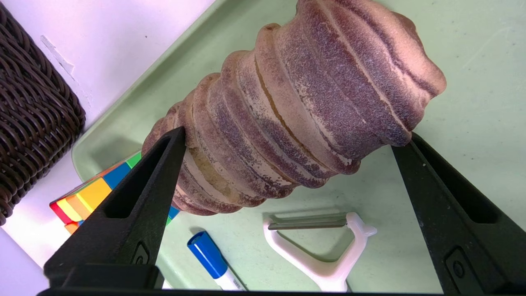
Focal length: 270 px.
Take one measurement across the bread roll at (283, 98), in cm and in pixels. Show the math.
True span ≈ 5.3 cm
Edge pixels: (254, 48), (329, 177)
Apparent span = sqrt((329 - 254)^2 + (177 - 48)^2) = 149 px
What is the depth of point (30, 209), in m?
0.388
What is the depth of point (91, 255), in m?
0.061
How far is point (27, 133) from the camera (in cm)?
17.3
